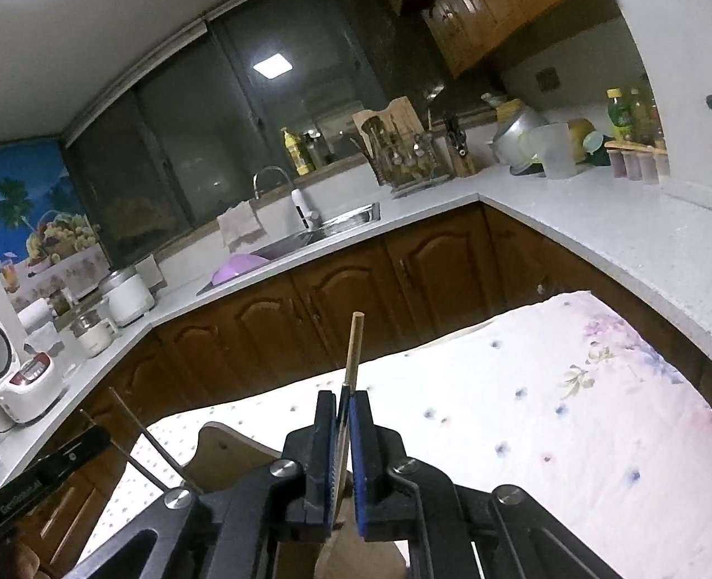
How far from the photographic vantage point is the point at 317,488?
7.2 centimetres

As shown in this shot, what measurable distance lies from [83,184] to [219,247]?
1.26 metres

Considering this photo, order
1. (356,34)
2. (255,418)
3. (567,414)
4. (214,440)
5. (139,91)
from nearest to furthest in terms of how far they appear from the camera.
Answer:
(214,440) → (567,414) → (255,418) → (356,34) → (139,91)

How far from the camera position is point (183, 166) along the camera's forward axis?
1757 millimetres

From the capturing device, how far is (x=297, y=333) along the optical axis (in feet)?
4.22

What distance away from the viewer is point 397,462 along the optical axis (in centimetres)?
8.0

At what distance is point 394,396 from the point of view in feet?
1.35

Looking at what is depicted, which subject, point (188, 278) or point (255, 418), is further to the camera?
point (188, 278)

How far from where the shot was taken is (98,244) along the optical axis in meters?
1.84

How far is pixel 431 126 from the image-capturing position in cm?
134.5

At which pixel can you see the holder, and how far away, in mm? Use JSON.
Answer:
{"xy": [219, 459], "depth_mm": 181}

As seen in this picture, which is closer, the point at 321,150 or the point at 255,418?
the point at 255,418

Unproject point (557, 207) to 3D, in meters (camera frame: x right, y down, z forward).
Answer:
(0.445, -0.186, 0.648)

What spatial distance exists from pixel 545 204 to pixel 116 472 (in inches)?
60.63

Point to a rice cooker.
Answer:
[3, 370]

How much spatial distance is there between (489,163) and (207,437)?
64.34 inches

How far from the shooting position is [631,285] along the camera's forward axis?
344 mm

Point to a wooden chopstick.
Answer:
(354, 345)

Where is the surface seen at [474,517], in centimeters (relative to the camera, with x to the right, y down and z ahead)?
(2.8, 5.1, 6.2)

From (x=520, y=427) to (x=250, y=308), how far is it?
1122 mm
